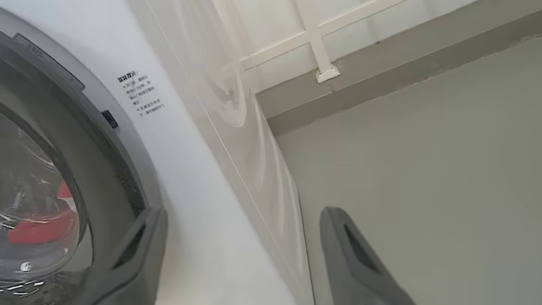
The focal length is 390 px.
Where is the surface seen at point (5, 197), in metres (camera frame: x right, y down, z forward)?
(-0.393, 0.067, 0.522)

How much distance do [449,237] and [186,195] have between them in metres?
0.458

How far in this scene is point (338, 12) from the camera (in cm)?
121.7

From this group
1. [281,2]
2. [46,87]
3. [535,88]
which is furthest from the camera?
[281,2]

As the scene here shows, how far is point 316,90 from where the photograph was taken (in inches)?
45.84

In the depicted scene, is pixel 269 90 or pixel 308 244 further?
pixel 269 90

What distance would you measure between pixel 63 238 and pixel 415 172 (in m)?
0.672

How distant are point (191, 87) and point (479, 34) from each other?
3.106 feet

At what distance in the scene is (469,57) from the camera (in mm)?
1097

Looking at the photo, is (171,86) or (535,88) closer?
(171,86)

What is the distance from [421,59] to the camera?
43.39 inches

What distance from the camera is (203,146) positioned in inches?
15.84

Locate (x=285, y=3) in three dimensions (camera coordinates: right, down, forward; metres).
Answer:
(0.040, -0.452, 1.171)

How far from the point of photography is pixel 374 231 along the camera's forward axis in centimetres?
73.8

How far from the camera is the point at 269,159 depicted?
0.654m

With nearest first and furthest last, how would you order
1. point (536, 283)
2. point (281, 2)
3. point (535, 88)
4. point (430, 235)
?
point (536, 283) < point (430, 235) < point (535, 88) < point (281, 2)

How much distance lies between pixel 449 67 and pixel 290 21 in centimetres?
47.2

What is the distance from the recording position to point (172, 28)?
418 mm

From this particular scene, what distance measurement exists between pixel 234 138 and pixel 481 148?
1.820 feet

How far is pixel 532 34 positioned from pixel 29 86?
3.954ft

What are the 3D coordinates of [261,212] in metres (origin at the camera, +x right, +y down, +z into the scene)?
(-0.014, 0.078, 0.500)

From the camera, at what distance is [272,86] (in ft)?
4.308

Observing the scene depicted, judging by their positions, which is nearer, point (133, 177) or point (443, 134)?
point (133, 177)
